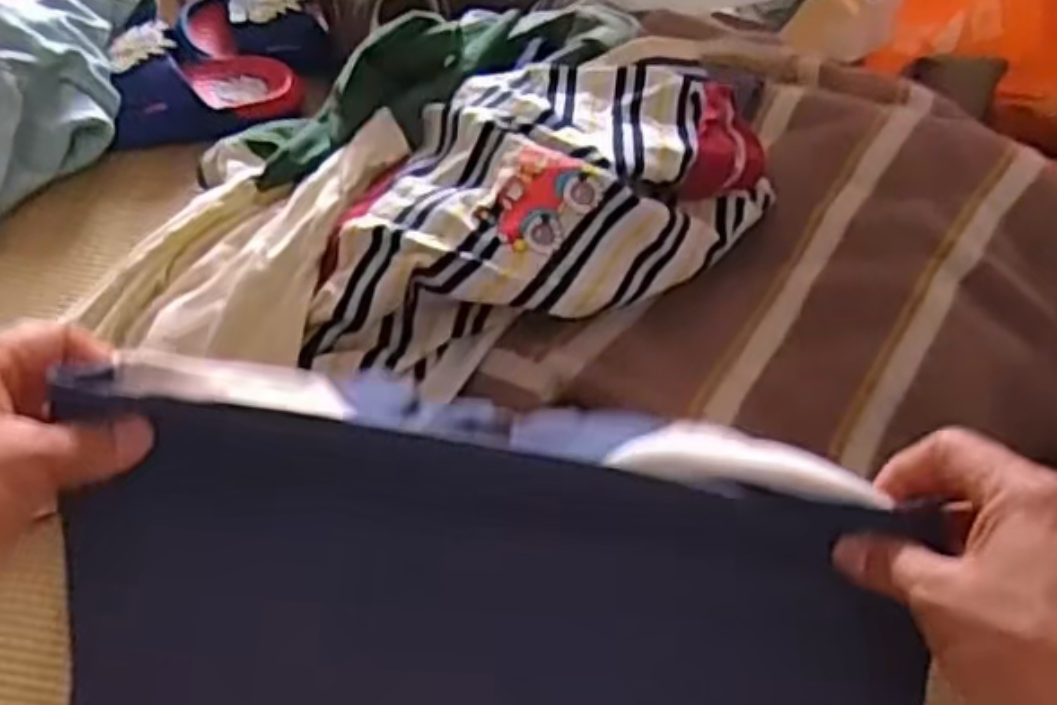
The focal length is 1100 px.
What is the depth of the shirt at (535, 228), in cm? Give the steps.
Edge pixels: (298, 363), (757, 139)
Physical size: about 27.4 cm
Apparent size = sqrt((757 - 298)^2 + (363 - 139)^2) = 511 px
Distance = focal length * physical size / apparent size = 1100 * 27.4 / 511 = 59.0 cm
